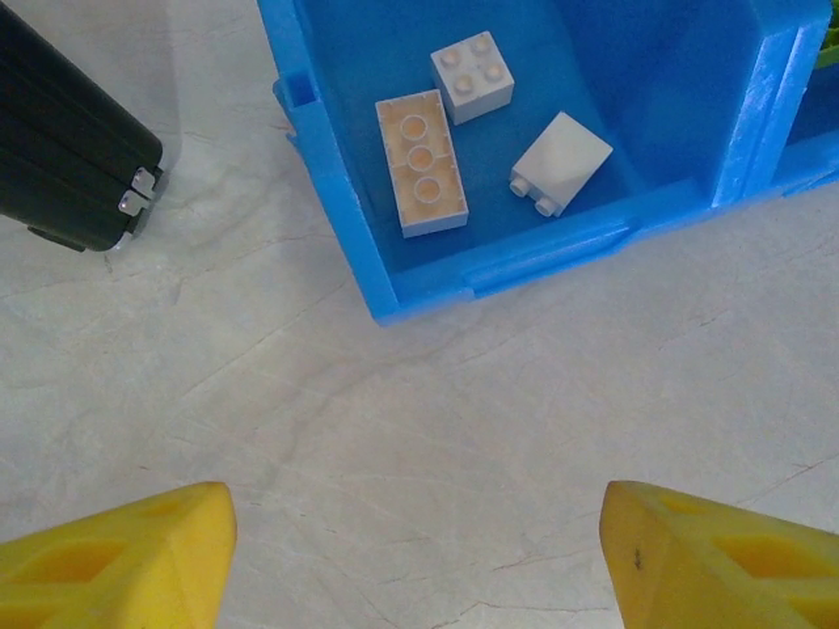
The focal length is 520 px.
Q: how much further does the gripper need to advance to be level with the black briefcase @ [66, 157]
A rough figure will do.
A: Along the tool axis, the black briefcase @ [66, 157] sits beyond the tool tip by 14 centimetres.
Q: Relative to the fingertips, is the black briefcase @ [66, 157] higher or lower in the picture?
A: In the picture, the black briefcase @ [66, 157] appears higher than the fingertips.
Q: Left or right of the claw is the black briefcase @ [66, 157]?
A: With respect to the fingers, the black briefcase @ [66, 157] is located on the left.
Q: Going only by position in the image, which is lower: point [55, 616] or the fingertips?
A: In the image, point [55, 616] appears lower than the fingertips.
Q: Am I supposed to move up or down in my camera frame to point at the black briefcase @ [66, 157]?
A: To point right at the black briefcase @ [66, 157], the image-frame shift for the gripper is up.
